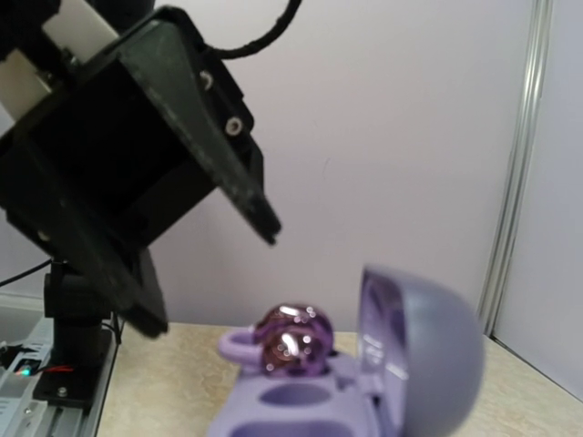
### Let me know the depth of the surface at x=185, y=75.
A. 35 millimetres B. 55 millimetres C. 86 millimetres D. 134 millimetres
D. 134 millimetres

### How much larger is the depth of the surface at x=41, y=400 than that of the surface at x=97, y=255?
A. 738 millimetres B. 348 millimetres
B. 348 millimetres

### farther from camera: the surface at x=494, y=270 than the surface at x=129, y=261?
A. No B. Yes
B. Yes

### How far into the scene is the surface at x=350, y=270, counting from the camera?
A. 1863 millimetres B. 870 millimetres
B. 870 millimetres

